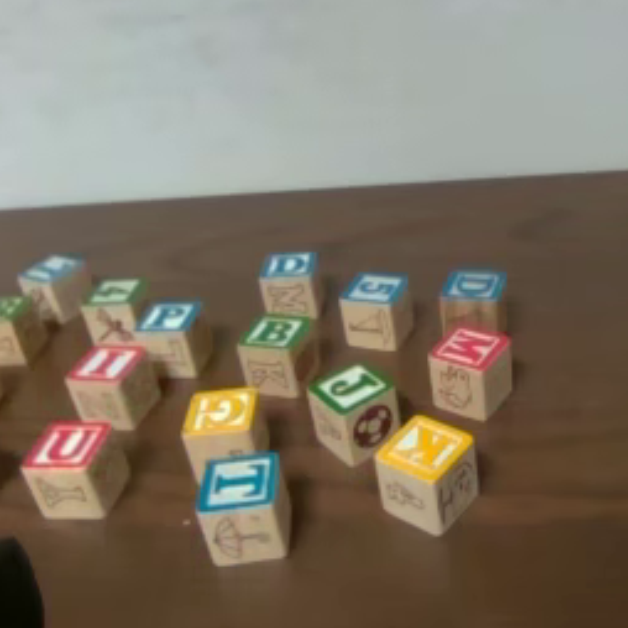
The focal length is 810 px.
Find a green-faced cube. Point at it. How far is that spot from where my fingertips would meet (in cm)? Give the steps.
Where the fingertips would meet: at (418, 592), depth ≈ 9.5 cm
Green-faced cube: at (354, 399), depth ≈ 35.2 cm
Ahead = object depth − fingertip depth = 35.2 − 9.5 = 25.7 cm
Right of the fingertips ≈ -2.8 cm
Down from the fingertips ≈ 1.0 cm
Straight-line distance = √(ahead² + right² + down²) = √(25.7² + (-2.8)² + 1.0²) = 25.9 cm
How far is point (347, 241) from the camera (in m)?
0.554
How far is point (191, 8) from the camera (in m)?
0.573
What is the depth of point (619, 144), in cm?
59.8
